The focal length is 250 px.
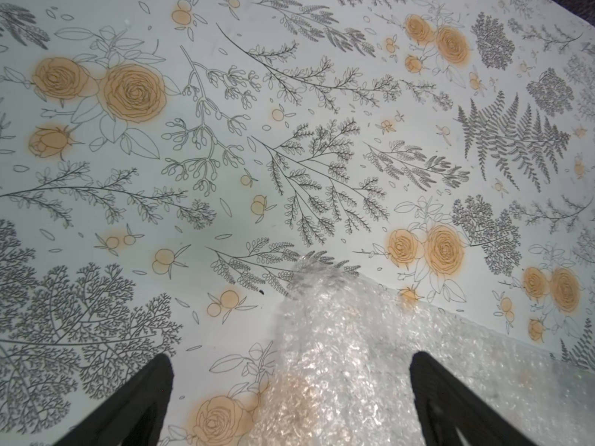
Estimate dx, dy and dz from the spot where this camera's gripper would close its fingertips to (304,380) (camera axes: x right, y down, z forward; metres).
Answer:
(0.008, 0.048, 0.073)

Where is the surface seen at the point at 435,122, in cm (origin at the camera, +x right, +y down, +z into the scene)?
(12.6, -8.6, 23.5)

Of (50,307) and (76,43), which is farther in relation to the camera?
(76,43)

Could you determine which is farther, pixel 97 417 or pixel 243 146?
pixel 243 146

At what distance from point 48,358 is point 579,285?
43.7 cm

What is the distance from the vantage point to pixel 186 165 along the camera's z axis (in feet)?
0.540

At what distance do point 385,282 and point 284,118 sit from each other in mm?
141

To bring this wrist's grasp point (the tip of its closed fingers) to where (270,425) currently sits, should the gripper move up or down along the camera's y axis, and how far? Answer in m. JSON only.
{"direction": "down", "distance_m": 0.070}

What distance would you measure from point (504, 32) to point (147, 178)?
0.384 metres

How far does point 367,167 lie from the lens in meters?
0.207

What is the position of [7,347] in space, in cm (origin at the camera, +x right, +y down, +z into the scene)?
(-15.2, 6.1, 12.6)

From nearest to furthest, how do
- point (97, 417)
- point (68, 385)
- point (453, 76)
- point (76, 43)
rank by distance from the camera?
point (97, 417) < point (68, 385) < point (76, 43) < point (453, 76)

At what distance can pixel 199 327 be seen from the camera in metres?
0.154

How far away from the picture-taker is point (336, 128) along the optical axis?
0.203 m

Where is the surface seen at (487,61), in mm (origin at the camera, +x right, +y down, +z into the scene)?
(197, -157, 267)

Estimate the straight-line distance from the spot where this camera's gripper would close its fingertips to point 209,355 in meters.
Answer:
0.082

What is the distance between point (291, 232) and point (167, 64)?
0.139 m

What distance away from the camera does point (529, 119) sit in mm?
275

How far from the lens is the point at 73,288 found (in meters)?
0.137

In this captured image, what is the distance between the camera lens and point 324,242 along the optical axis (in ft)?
0.612

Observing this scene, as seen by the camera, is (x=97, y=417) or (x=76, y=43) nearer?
(x=97, y=417)

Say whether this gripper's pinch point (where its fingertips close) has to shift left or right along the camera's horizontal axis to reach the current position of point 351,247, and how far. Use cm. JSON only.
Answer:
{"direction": "right", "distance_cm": 4.4}

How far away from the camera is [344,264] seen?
0.189 m

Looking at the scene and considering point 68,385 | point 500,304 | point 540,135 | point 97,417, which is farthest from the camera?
point 540,135

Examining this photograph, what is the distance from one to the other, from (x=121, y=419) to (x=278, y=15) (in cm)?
24.9

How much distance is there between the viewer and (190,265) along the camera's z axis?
0.516ft

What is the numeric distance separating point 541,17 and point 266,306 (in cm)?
43.9
